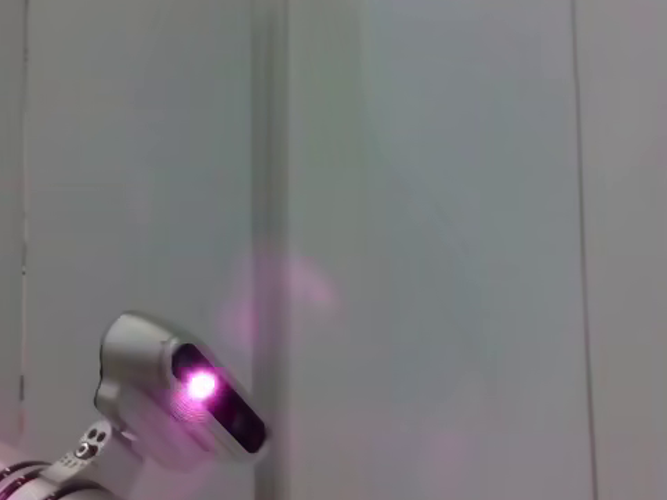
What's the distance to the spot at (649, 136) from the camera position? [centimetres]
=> around 53.3 cm
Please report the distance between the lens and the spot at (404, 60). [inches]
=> around 34.2 in
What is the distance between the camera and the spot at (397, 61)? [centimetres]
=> around 88.4 cm
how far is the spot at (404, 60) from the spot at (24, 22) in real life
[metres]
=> around 0.830 m
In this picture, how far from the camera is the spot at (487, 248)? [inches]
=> around 28.2 in
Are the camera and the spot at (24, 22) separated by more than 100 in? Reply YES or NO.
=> NO
